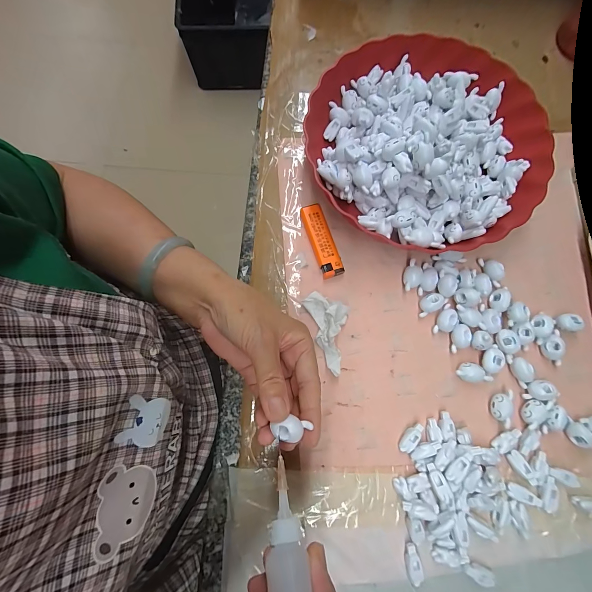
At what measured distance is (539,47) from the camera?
38.9 centimetres

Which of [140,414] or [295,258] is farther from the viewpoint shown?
[295,258]

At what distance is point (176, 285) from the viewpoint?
0.816 ft

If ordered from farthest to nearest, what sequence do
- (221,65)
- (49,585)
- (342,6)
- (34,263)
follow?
(221,65) → (342,6) → (34,263) → (49,585)

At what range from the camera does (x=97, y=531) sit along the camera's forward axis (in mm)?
175

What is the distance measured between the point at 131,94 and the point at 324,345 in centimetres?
175.7

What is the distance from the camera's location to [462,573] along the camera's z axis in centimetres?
25.3

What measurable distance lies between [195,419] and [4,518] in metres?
0.186

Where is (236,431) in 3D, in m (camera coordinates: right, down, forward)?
(-0.057, 0.131, 0.283)

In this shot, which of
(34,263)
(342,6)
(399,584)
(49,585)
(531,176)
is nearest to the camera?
(49,585)

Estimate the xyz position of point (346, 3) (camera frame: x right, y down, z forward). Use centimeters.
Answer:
(7.0, -40.4, 40.4)

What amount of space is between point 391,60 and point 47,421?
0.448 m

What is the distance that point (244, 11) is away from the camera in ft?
4.197

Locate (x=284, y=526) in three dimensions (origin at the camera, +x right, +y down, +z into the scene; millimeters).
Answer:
(-6, 126, 160)

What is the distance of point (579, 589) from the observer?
0.253m

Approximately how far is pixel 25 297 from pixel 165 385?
0.099 metres

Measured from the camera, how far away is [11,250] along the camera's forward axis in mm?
170

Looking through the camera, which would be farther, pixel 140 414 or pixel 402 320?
pixel 402 320

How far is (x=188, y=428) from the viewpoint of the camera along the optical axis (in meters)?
0.298

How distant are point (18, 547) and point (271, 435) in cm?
13.3

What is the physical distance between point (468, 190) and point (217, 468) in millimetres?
374

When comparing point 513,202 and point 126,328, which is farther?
point 513,202

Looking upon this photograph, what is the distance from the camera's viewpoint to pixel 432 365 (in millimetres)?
292
